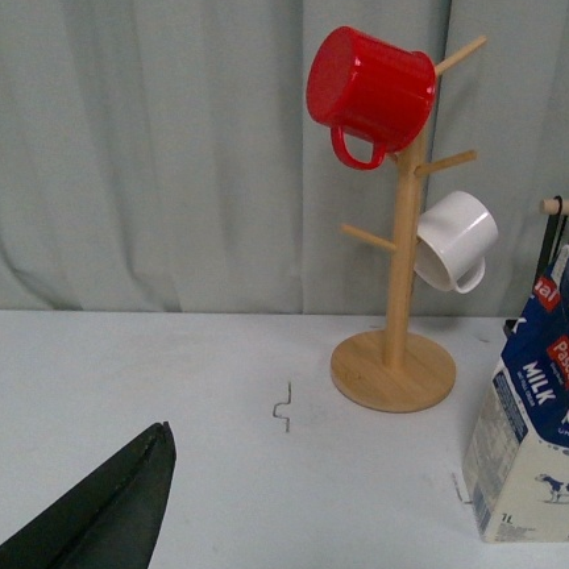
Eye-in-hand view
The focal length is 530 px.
In a camera coordinate system whose z axis points into the scene, would the wooden mug tree sit at a lower z than the red mug located at column 372, row 88?
no
Seen through the back of a slide of this image, which side holds the red mug located at column 372, row 88, left or right?
left
